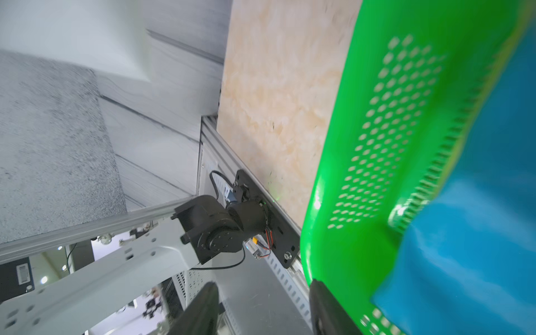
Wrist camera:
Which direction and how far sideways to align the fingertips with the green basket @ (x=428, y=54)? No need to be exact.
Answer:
4 in to the right
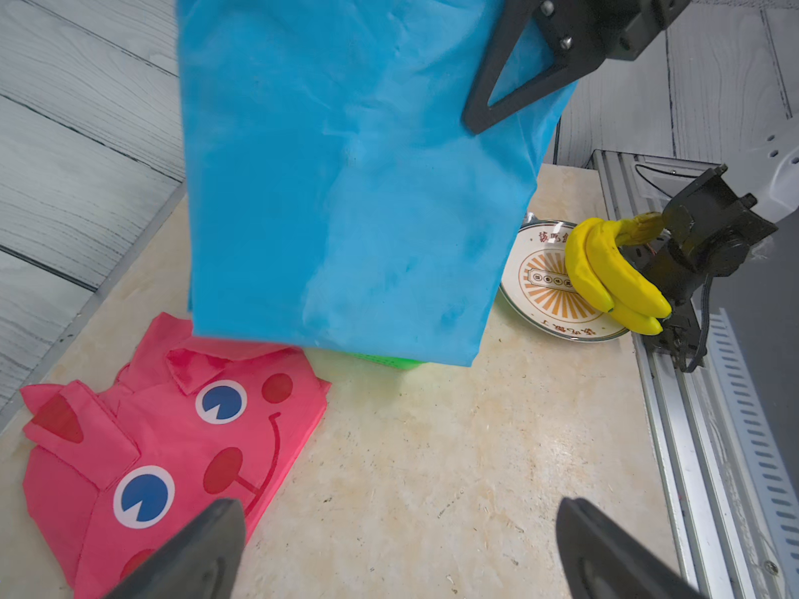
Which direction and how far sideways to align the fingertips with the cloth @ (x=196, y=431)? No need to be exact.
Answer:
8 in to the left
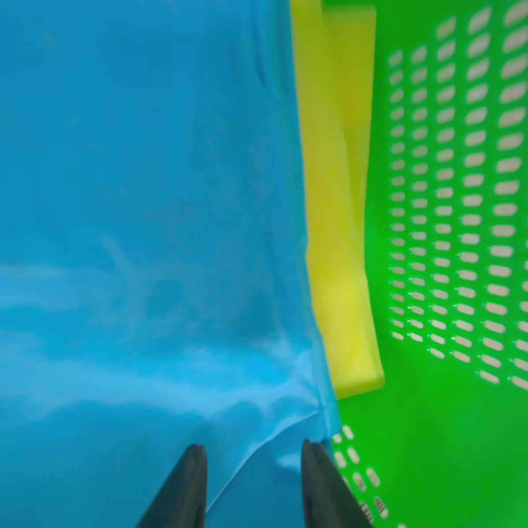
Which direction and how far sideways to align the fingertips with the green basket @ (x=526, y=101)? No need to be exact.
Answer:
3 in to the right
